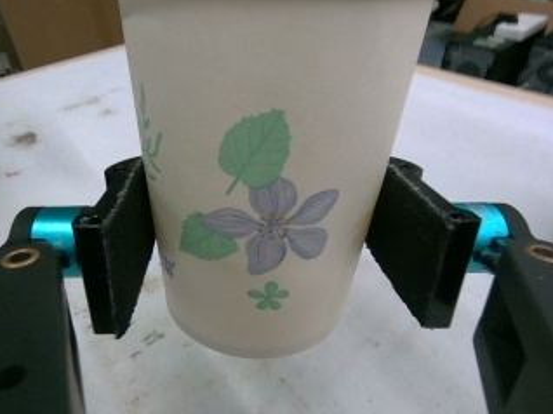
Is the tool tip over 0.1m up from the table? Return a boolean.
False

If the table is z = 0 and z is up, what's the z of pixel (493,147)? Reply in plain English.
It's 0.000m up.

